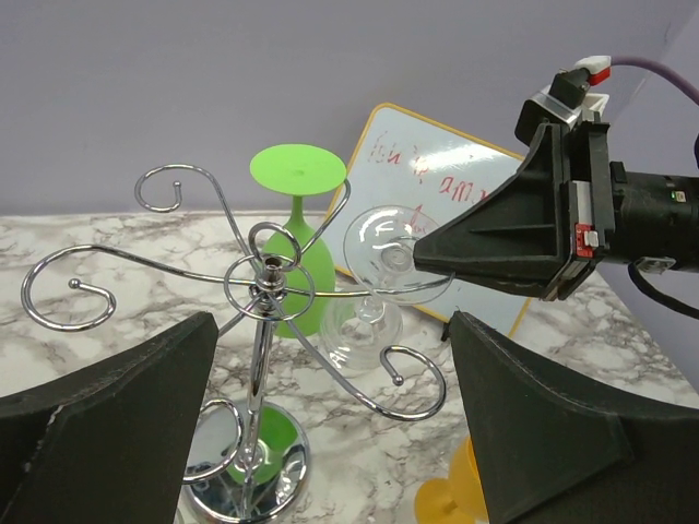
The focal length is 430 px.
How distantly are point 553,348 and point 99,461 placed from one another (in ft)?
2.482

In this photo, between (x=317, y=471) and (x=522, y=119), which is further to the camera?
(x=317, y=471)

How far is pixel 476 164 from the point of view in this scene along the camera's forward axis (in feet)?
2.166

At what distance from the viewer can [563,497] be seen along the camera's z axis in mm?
72

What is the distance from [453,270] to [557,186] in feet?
0.250

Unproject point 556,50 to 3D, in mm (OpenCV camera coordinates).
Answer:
(346, -369, 721)

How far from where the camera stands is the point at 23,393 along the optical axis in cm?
7.8

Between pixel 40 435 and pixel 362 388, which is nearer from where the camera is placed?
pixel 40 435

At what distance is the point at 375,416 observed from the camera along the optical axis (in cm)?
56.9

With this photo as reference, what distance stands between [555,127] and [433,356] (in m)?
0.456

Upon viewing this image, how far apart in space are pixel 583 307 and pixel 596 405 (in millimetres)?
847

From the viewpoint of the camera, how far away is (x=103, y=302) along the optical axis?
0.598 meters

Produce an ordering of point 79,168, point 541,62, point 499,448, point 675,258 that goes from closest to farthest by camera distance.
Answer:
point 499,448 → point 675,258 → point 79,168 → point 541,62

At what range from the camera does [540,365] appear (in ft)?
0.313

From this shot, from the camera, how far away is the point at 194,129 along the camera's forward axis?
0.660 meters

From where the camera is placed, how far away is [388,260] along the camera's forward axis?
0.840 feet

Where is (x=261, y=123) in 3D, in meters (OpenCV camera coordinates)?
(-0.146, -0.229, 0.682)

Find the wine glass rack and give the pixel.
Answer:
[263,361]

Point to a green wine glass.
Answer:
(297, 276)
